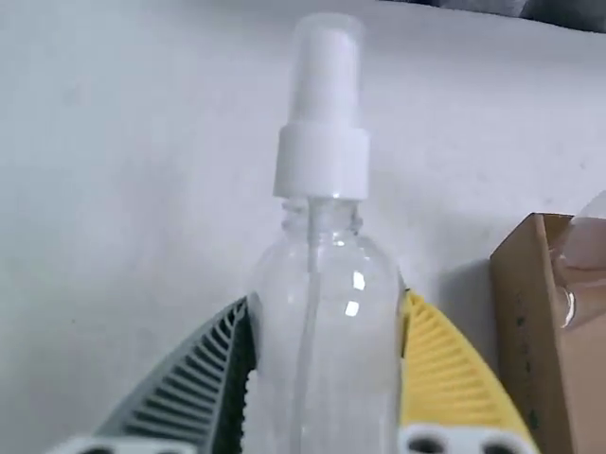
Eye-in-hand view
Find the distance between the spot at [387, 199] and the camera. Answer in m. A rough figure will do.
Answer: 0.28 m.
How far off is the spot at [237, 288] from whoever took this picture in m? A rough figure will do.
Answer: It's about 0.24 m away.
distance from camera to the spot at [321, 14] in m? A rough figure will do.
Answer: Its depth is about 0.36 m.
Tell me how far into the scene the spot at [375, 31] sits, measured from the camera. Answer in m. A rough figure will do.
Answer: About 0.35 m.
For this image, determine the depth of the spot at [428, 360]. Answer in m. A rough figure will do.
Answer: Depth: 0.09 m.
